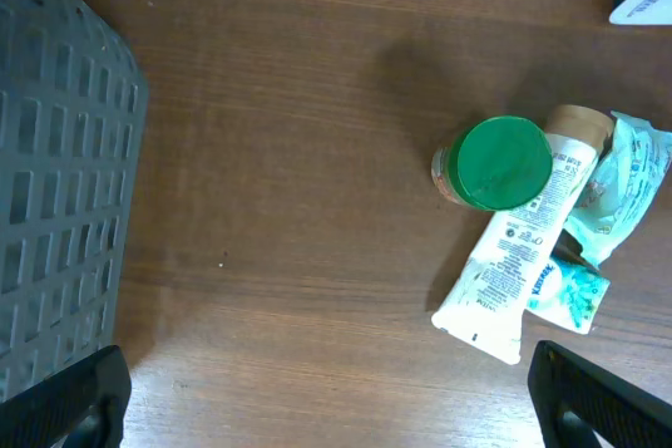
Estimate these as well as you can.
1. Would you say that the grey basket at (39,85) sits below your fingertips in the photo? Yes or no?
No.
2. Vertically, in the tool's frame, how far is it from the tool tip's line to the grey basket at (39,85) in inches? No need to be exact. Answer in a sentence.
Move 2 in up.
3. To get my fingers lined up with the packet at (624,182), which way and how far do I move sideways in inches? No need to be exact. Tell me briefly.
Approximately 9 in right.
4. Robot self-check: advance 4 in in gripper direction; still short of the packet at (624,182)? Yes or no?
Yes
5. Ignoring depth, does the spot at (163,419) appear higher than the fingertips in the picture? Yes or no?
No.
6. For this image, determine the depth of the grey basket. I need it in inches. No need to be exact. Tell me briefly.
Looks like 8 in.
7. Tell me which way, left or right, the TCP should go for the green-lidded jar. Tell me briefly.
My answer: right.
